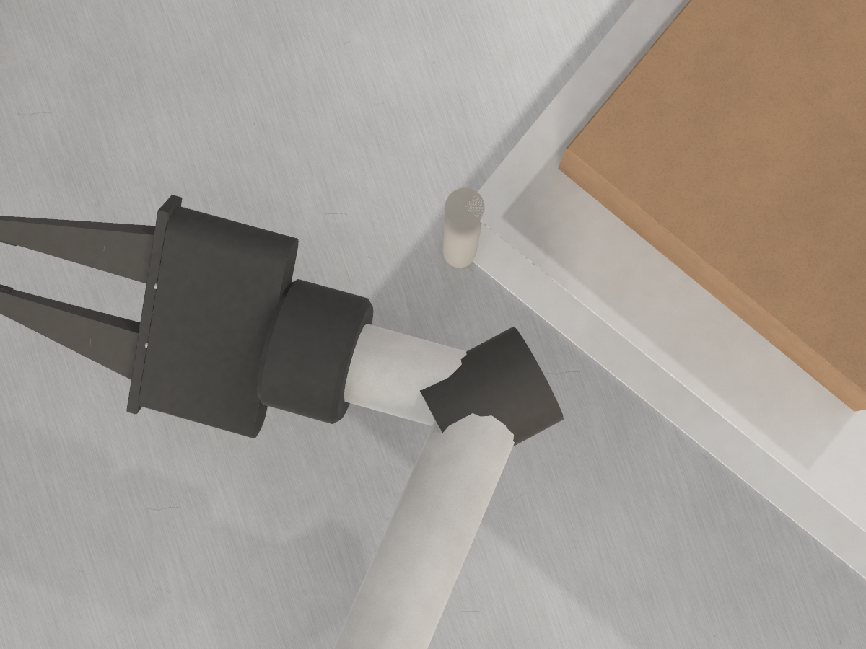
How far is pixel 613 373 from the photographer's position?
1.28 m

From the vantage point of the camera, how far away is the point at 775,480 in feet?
4.17

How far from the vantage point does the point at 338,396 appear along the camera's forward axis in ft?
3.38

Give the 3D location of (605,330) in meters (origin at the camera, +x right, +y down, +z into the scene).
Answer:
(0.107, 0.004, 1.279)

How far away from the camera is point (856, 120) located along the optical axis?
1.03m

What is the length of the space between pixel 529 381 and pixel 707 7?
20.6 centimetres

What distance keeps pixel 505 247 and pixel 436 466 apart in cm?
30.1

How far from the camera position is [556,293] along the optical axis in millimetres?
1280

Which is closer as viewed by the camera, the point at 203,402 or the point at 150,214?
the point at 203,402

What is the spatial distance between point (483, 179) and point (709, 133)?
0.28 meters

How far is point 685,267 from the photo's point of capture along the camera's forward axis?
107.0cm

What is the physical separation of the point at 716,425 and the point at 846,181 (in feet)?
0.93

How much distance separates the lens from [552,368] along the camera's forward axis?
128.2 centimetres

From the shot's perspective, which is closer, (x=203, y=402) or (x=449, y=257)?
(x=203, y=402)

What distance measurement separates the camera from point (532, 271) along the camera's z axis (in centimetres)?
128.1

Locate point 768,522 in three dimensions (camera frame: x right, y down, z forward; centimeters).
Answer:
(20.7, 12.2, 127.5)

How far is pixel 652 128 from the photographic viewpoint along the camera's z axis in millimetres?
1027

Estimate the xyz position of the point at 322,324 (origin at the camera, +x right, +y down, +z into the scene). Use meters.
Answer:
(-0.054, 0.000, 1.026)

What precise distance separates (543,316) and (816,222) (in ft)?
0.94

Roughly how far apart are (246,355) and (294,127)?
0.28 meters
